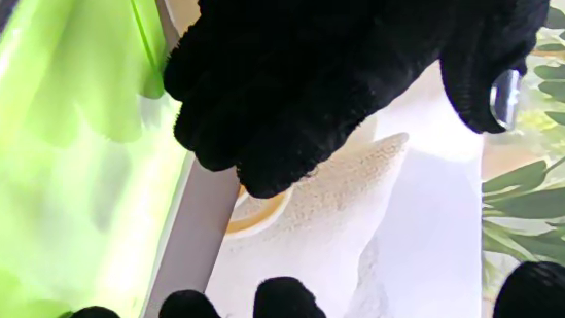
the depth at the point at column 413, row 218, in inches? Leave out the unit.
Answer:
16.9
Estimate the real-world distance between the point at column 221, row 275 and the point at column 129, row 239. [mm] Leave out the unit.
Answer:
246
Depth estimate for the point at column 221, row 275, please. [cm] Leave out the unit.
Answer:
43.0
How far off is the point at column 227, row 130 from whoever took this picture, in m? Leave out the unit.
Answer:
0.200
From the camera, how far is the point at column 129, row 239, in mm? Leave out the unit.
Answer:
192
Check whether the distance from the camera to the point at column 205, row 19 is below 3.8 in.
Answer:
No
